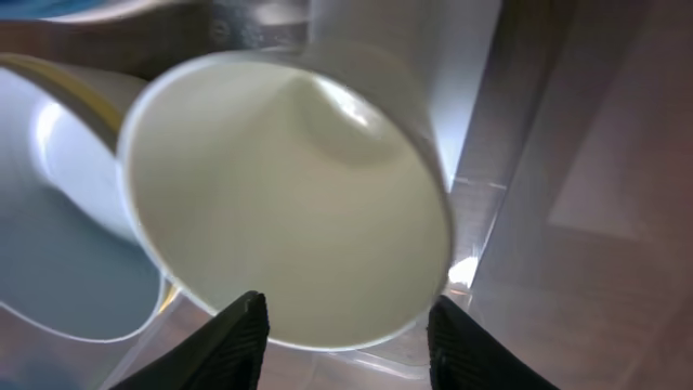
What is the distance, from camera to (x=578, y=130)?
13.7 cm

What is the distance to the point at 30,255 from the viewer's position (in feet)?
0.57

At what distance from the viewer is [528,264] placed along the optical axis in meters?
0.17

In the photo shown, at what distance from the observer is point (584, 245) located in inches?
6.09

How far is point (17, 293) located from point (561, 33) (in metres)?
0.26

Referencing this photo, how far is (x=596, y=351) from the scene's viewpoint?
0.574ft

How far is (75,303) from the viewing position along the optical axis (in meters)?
0.17

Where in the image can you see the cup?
[293, 206]

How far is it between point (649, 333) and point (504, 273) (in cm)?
7.2

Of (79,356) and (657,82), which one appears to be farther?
(79,356)

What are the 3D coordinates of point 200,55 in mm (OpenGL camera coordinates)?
(-65, 63, -159)

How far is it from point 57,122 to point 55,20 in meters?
0.05

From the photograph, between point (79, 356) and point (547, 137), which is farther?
point (79, 356)

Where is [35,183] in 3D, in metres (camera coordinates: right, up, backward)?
(-0.162, 0.005, -0.183)

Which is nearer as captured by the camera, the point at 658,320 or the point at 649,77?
the point at 649,77

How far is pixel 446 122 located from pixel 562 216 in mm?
66

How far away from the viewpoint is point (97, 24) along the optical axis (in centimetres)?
16.6

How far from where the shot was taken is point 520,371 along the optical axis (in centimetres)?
6.3
